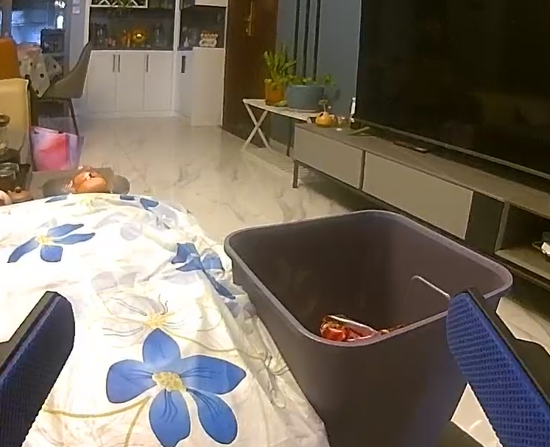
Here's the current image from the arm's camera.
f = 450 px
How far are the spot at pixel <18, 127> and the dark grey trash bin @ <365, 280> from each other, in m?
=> 2.08 m
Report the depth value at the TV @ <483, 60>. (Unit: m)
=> 1.67 m
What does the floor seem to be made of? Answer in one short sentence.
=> The floor seems to be made of glossy marble or marble-look tile.
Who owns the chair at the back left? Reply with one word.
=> Unknown
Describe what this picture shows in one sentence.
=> A gripper's two blue and black fingers are in front of a dark bin and a white cloth with blue flowers, in a living room with a large TV, a long low cabinet, potted plants and white cupboards at the back.
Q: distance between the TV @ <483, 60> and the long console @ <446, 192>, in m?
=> 0.59 m
